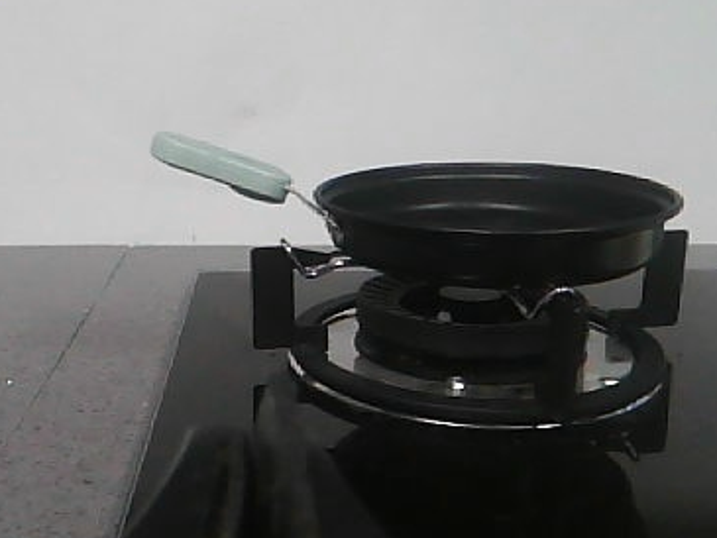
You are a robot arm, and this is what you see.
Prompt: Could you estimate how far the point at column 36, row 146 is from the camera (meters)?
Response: 0.697 m

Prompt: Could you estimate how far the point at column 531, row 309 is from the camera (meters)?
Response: 0.416 m

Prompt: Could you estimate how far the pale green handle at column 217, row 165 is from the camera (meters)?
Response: 0.392 m

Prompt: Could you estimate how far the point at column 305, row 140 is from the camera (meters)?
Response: 0.717 m

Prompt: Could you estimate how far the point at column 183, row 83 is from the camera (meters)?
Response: 0.696 m

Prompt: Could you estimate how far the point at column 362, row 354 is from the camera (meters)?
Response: 0.455 m

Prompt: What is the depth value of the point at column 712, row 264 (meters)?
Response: 0.704 m

